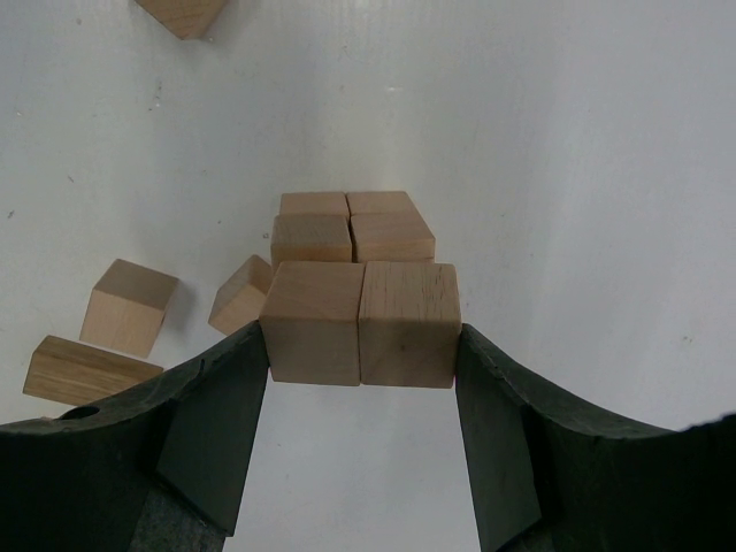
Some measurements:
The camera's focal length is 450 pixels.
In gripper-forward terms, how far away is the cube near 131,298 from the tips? 3.7 cm
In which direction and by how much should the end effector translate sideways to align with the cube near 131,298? left 10.4 cm
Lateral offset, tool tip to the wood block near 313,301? left 1.4 cm
